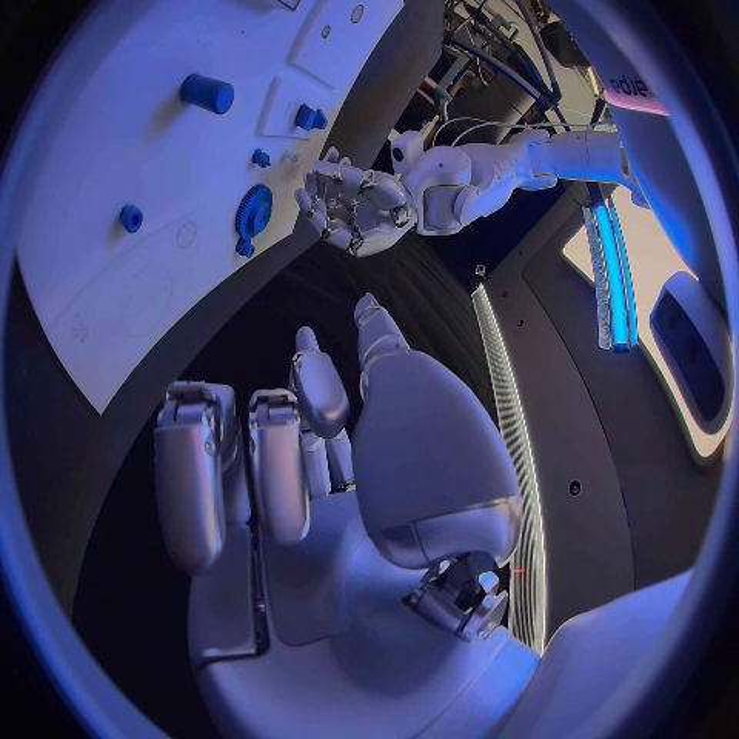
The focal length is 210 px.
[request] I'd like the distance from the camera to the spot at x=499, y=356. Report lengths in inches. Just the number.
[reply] 78.8
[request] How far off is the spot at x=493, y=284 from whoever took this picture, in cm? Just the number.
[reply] 253.5
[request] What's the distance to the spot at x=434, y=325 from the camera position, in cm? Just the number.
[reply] 148.8
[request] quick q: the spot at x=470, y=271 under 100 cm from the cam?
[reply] No
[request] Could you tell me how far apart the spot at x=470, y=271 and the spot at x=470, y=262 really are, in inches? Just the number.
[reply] 4.6
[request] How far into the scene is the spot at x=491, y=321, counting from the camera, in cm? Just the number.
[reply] 230.8
